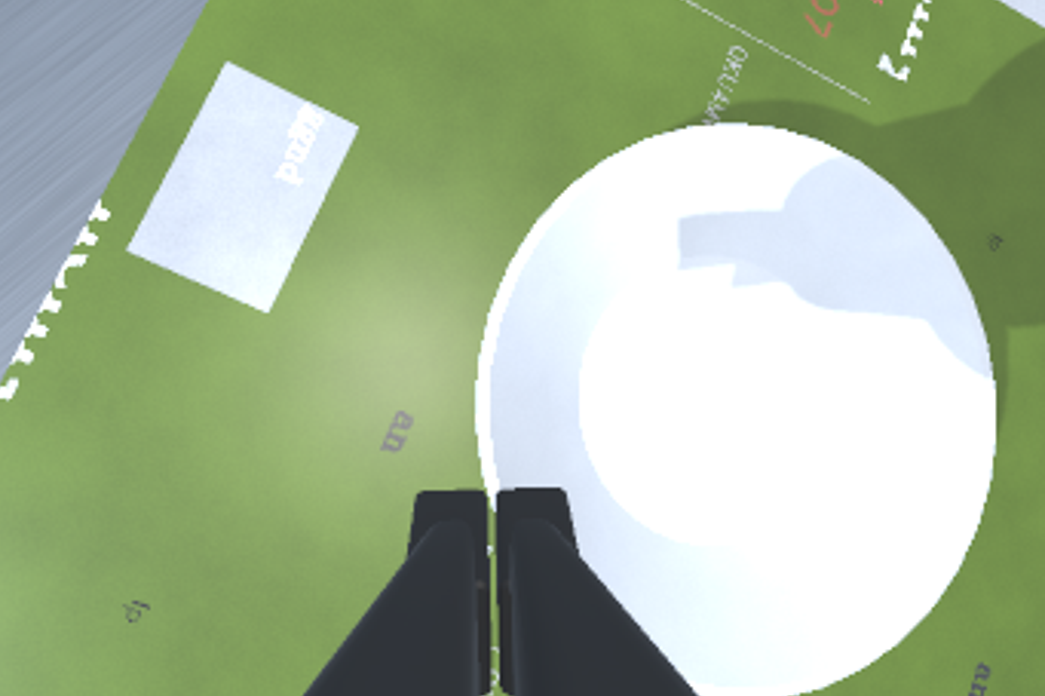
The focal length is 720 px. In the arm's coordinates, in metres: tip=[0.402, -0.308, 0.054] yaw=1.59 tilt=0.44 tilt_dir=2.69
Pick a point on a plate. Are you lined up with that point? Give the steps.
Plate: at (746, 403)
Going straight down, the gripper lands at: (421, 455)
Gap right in the image: about 0.090 m
Gap up in the image: about 0.010 m
Image right, in the arm's axes = (cos(yaw), sin(yaw)) = (cos(1.59), sin(1.59)) = (-0.019, 1.000)
Image up, in the arm's axes = (-sin(yaw), cos(yaw)) = (-1.000, -0.019)
Move = gap right * image right + gap up * image up = 0.090 * (-0.019, 1.000) + 0.010 * (-1.000, -0.019) = (-0.012, 0.090) m
New position = tip + move = (0.402, -0.308) + (-0.012, 0.090) = (0.390, -0.218) m
Distance to move = sqrt((-0.012)^2 + 0.090^2) = 0.091 m
Lined up (within 0.02 m)? 0.091 >= 0.02, so no
